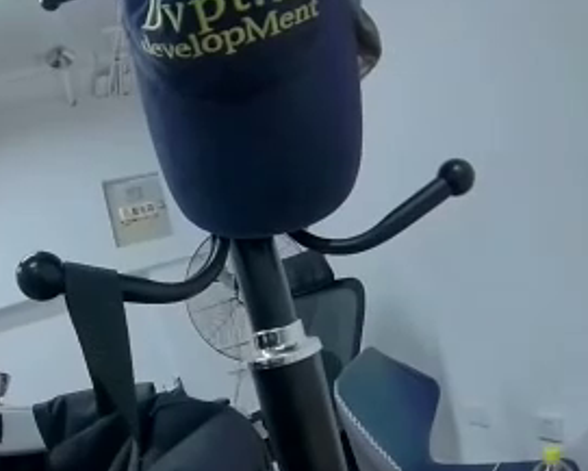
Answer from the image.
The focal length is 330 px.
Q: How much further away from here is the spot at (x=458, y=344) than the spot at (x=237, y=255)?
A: roughly 865 millimeters
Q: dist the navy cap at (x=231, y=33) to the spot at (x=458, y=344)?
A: roughly 1209 millimeters
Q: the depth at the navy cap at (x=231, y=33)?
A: roughly 127 millimeters
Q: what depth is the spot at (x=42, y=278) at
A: roughly 118 millimeters
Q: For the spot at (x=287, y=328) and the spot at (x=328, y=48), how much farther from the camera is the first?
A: roughly 48 millimeters
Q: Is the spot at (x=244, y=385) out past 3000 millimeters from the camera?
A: no
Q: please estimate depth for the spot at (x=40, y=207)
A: roughly 2031 millimeters
